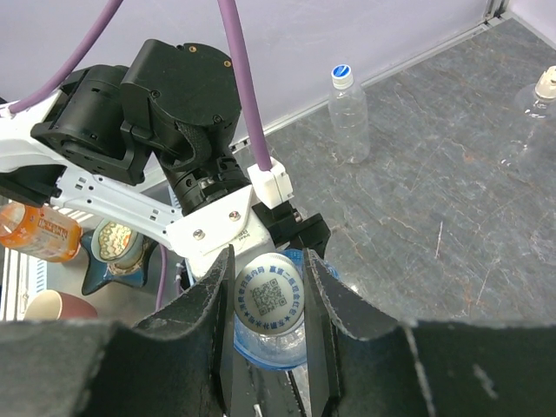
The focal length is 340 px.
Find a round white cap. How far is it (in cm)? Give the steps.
Position in the image: (269, 294)
Endpoints: (269, 253), (269, 334)
Size in pixels = 334 - 253 = 81 px
Real size: about 3.0 cm
Distance = focal length * real size / size in pixels = 340 * 3.0 / 81 = 12.6 cm
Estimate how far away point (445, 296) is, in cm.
53.2
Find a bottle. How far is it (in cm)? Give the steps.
Position in the image: (348, 110)
Endpoints: (330, 115), (367, 112)
Size in pixels = sqrt((367 - 330)^2 + (115 - 112)^2) = 37 px
Real size: about 6.3 cm
Distance = focal length * real size / size in pixels = 340 * 6.3 / 37 = 57.9 cm
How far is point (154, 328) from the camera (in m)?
0.068
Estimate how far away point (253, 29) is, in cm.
63.9
